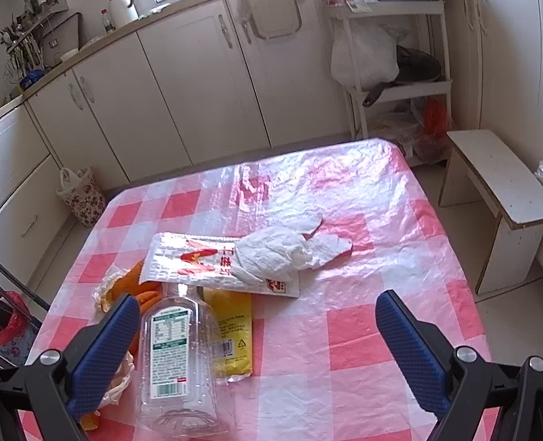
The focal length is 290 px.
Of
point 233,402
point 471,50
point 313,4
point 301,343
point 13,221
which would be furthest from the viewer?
point 13,221

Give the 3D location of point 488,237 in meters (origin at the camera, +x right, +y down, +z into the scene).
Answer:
(0.646, 0.054, 0.683)

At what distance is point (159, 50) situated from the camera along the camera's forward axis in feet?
3.010

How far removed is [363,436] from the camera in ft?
0.495

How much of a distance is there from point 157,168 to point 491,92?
1.376 metres

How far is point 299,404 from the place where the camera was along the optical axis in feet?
0.597

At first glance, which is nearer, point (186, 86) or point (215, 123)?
point (186, 86)

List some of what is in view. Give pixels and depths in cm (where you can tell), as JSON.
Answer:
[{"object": "clear plastic bottle", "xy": [178, 366]}, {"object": "white-and-red printed packet", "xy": [202, 260], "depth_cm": 26.7}, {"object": "crumpled white paper towel", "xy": [287, 253], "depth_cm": 27.1}, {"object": "yellow wrapper", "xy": [232, 333], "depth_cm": 23.6}]

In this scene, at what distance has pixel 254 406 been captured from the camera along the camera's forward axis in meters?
0.188

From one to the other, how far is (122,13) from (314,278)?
1600mm

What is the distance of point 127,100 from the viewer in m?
1.051

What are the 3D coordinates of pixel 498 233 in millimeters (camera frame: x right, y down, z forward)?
(477, 30, 470)

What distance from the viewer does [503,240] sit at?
471mm

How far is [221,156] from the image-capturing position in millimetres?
1249

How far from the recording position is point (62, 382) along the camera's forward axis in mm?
56

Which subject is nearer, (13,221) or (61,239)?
(13,221)

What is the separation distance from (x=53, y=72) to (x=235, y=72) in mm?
865

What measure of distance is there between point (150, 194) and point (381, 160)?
1.219ft
